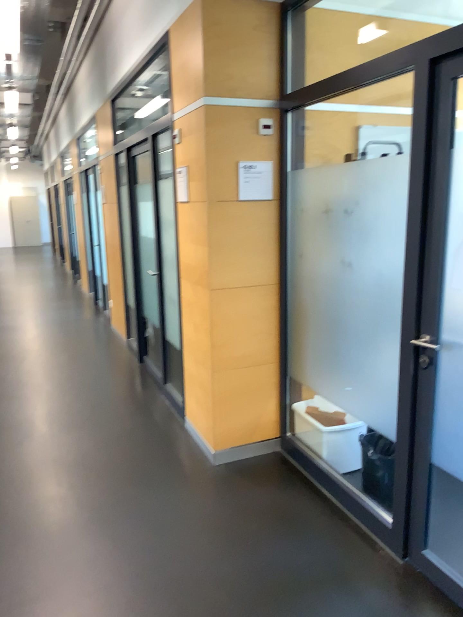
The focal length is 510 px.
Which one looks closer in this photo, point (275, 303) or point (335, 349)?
point (335, 349)

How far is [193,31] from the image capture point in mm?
2660

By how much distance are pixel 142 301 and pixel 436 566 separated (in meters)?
3.24

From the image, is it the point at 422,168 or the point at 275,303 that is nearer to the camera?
the point at 422,168

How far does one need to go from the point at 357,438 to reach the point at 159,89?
8.13 feet

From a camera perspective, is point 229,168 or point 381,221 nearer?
point 381,221

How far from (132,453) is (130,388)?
120 centimetres

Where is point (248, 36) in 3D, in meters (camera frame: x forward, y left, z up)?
(2.76, -0.10, 1.43)

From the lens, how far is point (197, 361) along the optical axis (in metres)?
3.09

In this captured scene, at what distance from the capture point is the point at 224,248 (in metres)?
2.93

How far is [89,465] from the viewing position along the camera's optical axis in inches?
124

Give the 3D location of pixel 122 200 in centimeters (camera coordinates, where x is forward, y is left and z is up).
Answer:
(480, 101, 95)

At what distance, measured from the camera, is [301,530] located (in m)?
2.50

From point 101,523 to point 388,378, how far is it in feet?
5.20

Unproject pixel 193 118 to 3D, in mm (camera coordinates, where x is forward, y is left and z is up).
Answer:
(2750, 202, 985)

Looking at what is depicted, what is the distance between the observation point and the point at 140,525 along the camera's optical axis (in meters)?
2.55

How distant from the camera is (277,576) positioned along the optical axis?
7.22 feet

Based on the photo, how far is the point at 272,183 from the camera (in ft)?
9.77

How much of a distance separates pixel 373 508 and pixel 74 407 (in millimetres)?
2533

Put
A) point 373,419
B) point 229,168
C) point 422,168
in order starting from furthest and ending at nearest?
point 229,168 → point 373,419 → point 422,168

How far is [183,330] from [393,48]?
82.9 inches

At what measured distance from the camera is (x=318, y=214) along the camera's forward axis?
9.34 feet

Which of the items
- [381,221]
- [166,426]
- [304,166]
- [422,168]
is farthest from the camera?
[166,426]
